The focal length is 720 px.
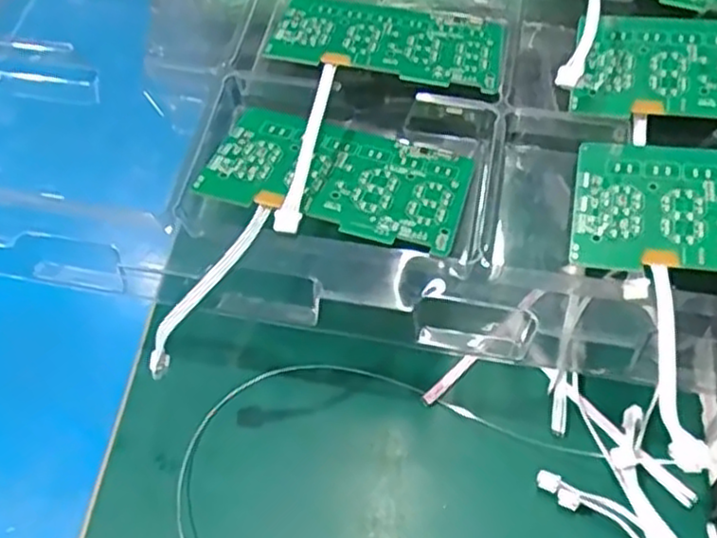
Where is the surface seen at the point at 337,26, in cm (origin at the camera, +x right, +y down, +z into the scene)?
(-1.2, -14.4, 42.9)

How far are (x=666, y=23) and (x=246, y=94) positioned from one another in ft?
0.823

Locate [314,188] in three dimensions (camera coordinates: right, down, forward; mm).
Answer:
(-22, -41, 366)

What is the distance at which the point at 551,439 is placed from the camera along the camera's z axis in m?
0.385

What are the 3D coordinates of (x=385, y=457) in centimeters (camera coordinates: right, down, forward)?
(1.5, 10.0, 38.5)

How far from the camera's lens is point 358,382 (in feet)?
1.347

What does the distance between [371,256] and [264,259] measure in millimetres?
51

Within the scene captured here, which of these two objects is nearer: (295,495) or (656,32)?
(295,495)

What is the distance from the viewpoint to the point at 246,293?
1.151 feet

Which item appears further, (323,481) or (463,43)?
(463,43)

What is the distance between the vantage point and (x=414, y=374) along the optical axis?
425mm

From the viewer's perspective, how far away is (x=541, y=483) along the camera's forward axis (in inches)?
14.33

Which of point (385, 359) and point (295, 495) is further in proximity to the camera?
point (385, 359)

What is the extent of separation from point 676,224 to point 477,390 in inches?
5.39

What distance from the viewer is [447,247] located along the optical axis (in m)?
0.346

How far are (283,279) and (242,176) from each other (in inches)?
2.49

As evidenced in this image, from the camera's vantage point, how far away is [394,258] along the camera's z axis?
343 mm

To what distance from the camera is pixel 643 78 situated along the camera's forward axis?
0.405 metres

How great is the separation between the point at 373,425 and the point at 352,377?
0.033 meters

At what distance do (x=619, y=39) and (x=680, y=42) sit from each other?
3.3 centimetres

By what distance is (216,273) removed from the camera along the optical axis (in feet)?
1.104
